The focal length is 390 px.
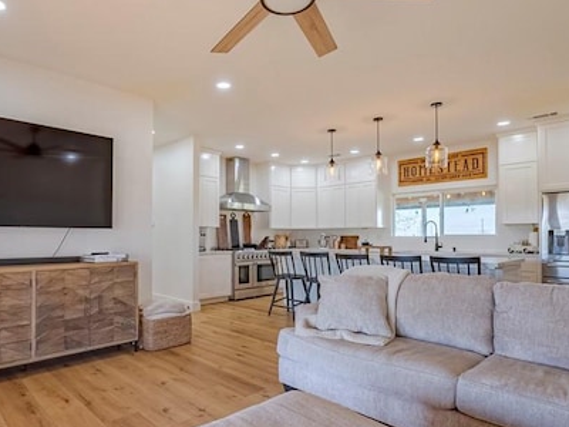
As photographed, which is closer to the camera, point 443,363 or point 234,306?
point 443,363

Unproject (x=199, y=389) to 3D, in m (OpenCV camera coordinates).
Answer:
(-0.63, 1.29, 2.70)

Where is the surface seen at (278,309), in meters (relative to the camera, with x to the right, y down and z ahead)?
(-0.13, 1.45, 5.74)

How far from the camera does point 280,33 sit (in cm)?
292

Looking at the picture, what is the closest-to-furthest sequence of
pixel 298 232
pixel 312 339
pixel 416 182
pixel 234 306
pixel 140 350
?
pixel 312 339 < pixel 140 350 < pixel 234 306 < pixel 416 182 < pixel 298 232

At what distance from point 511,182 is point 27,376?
6.28 meters

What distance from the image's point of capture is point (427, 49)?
130 inches

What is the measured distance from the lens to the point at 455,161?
674cm

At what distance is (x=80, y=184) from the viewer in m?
3.41

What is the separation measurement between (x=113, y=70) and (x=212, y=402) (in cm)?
293

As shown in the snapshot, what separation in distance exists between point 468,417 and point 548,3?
2.58 meters

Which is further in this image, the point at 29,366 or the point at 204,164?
the point at 204,164

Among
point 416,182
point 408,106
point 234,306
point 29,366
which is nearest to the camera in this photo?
point 29,366

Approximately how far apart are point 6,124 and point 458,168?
630 centimetres

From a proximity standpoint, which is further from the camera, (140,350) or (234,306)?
(234,306)

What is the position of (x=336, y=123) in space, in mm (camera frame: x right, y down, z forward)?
(638, -1174, 5286)

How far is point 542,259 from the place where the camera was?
17.2 feet

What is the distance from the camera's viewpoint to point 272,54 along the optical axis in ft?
10.7

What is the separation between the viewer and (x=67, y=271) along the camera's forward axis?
2975mm

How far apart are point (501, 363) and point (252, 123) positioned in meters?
3.93

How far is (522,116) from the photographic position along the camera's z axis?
206 inches

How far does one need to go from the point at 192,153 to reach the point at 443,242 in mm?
4386

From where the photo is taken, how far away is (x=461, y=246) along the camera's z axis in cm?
666
